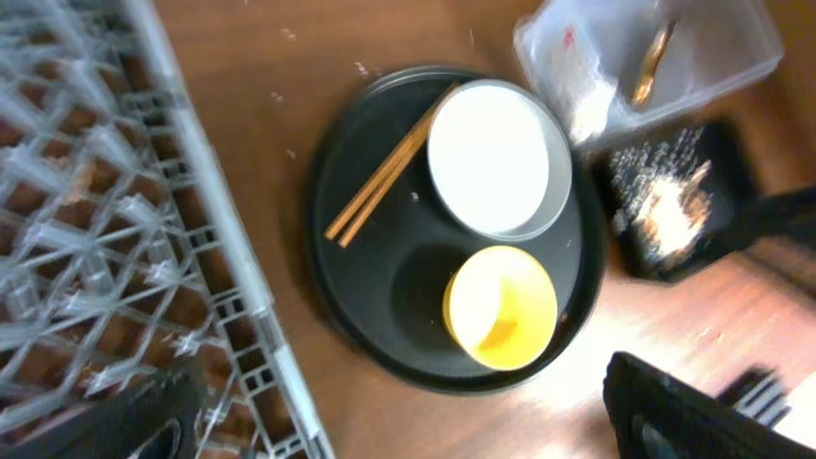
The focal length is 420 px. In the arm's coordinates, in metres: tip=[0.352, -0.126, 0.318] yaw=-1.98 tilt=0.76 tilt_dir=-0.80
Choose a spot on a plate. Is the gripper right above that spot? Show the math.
Plate: pixel (496, 161)
Where the gripper would land: (291, 340)
Gap right in the picture ≈ 0.221 m
Gap up in the picture ≈ 0.208 m
Picture right, in the arm's axes = (cos(yaw), sin(yaw)) = (cos(-1.98), sin(-1.98)) = (-0.398, -0.917)
Picture up, in the arm's axes = (-sin(yaw), cos(yaw)) = (0.917, -0.398)
Move = gap right × picture right + gap up × picture up = 0.221 × (-0.398, -0.917) + 0.208 × (0.917, -0.398) = (0.103, -0.285) m
Goal = tip + move = (0.352, -0.126) + (0.103, -0.285) = (0.455, -0.411) m
Length of the move = √(0.103² + (-0.285)²) = 0.303 m
Lined up (within 0.02 m)? 0.303 ≥ 0.02, so no
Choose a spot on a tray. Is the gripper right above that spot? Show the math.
Tray: pixel (357, 293)
Where the gripper would land: (291, 340)
Gap right in the picture ≈ 0.061 m
Gap up in the picture ≈ 0.046 m
Picture right, in the arm's axes = (cos(yaw), sin(yaw)) = (cos(-1.98), sin(-1.98)) = (-0.398, -0.917)
Picture up, in the arm's axes = (-sin(yaw), cos(yaw)) = (0.917, -0.398)
Move = gap right × picture right + gap up × picture up = 0.061 × (-0.398, -0.917) + 0.046 × (0.917, -0.398) = (0.018, -0.074) m
Goal = tip + move = (0.352, -0.126) + (0.018, -0.074) = (0.370, -0.200) m
Length of the move = √(0.018² + (-0.074)²) = 0.076 m
Lined up (within 0.02 m)? 0.076 ≥ 0.02, so no
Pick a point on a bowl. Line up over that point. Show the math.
Bowl: pixel (501, 306)
Where the gripper would land: (291, 340)
Gap right in the picture ≈ 0.225 m
Gap up in the picture ≈ 0.037 m
Picture right, in the arm's axes = (cos(yaw), sin(yaw)) = (cos(-1.98), sin(-1.98)) = (-0.398, -0.917)
Picture up, in the arm's axes = (-sin(yaw), cos(yaw)) = (0.917, -0.398)
Move = gap right × picture right + gap up × picture up = 0.225 × (-0.398, -0.917) + 0.037 × (0.917, -0.398) = (-0.056, -0.221) m
Goal = tip + move = (0.352, -0.126) + (-0.056, -0.221) = (0.296, -0.347) m
Length of the move = √((-0.056)² + (-0.221)²) = 0.228 m
Already lined up (within 0.02 m)? 0.228 ≥ 0.02, so no
